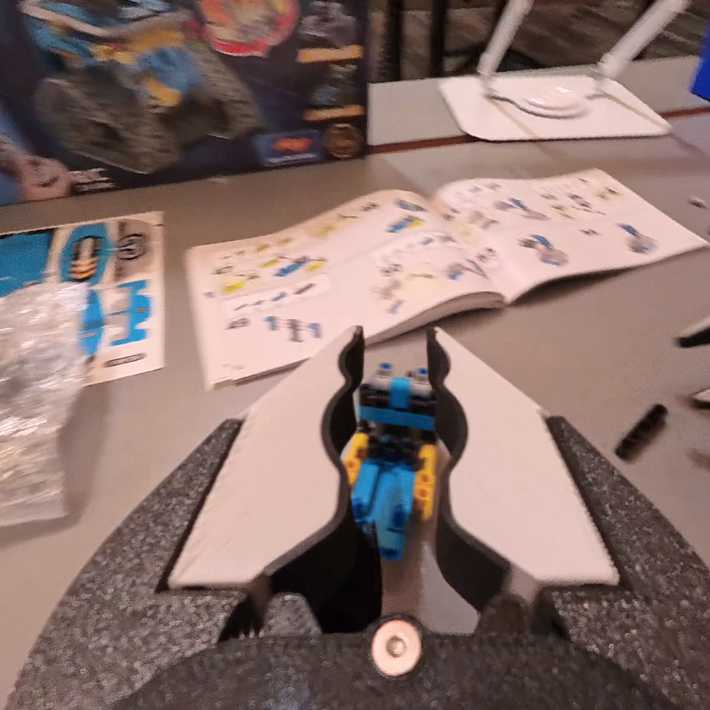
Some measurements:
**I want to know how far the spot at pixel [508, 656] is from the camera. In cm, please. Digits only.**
4.7

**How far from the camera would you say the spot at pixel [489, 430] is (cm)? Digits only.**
8.8

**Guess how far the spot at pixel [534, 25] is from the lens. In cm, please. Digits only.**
275.2

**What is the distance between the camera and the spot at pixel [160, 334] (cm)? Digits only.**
27.1

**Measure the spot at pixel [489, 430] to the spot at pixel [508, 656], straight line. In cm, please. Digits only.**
4.6

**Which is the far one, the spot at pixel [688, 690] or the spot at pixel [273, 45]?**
spot at pixel [273, 45]

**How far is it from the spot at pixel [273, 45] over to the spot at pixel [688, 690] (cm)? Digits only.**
39.4

